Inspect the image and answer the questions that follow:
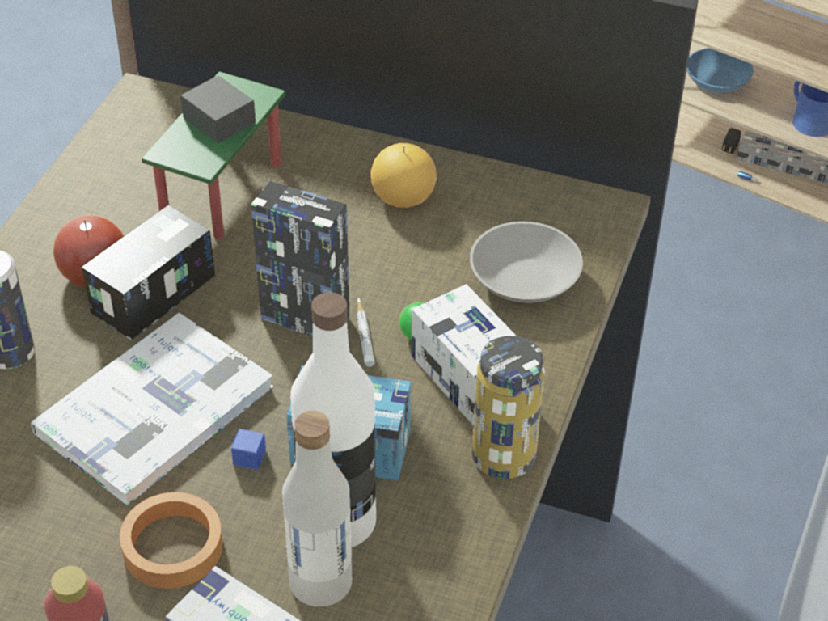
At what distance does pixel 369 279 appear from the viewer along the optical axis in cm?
177.8

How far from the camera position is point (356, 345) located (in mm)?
1704

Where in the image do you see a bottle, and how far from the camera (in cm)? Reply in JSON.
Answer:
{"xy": [317, 517], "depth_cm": 136.8}

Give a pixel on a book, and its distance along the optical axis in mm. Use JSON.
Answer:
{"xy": [152, 407], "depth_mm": 1613}

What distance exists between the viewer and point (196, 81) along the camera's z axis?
2082 mm

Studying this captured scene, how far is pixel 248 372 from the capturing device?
1.65 m

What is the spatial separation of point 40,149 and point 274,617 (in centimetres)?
186.3

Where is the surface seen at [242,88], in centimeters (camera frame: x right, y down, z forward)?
(-20.6, -26.6, 185.9)

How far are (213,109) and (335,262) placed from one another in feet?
0.89

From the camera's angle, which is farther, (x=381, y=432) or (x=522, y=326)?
(x=522, y=326)

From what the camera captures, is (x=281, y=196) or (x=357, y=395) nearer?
(x=357, y=395)

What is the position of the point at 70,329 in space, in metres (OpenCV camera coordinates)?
(-0.380, 0.021, 1.717)

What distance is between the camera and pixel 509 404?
4.882 feet

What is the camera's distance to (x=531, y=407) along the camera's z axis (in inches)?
59.11

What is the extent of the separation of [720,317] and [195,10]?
1.18 m

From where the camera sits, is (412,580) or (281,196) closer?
(412,580)

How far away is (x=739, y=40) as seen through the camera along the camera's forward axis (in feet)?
9.29

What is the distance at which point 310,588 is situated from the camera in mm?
1446

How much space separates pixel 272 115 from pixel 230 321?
28.1cm
